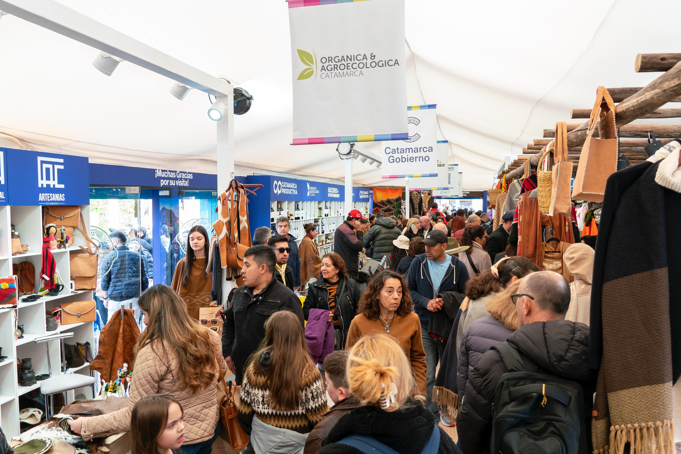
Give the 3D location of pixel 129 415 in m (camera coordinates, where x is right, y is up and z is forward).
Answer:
(-1.05, -0.94, 2.37)

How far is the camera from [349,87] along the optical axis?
351 cm

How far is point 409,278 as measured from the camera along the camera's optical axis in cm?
455

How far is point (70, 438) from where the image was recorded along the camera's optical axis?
2.32 meters

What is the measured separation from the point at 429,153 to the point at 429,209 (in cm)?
1057

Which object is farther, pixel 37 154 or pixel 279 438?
pixel 37 154

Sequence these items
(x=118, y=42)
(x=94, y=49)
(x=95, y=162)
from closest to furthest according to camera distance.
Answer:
(x=118, y=42) → (x=94, y=49) → (x=95, y=162)

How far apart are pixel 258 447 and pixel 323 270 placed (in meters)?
2.00

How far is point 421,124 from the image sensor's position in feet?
26.0

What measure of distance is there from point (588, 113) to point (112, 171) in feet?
16.1

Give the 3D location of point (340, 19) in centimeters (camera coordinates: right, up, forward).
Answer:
(0, 149, 343)

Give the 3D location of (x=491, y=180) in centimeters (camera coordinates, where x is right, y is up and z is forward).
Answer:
(775, 241, 2473)

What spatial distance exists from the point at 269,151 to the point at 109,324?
5.60 metres

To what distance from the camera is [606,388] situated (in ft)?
4.82

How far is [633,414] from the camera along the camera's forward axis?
4.59ft

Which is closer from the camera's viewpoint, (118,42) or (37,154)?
(118,42)

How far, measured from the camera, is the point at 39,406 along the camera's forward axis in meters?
4.46

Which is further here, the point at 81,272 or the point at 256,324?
the point at 81,272

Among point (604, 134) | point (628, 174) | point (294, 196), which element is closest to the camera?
point (628, 174)

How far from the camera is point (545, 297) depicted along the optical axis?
2061 mm

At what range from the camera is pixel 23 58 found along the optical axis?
3.88m

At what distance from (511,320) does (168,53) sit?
4.27m

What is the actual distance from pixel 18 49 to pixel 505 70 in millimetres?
4449
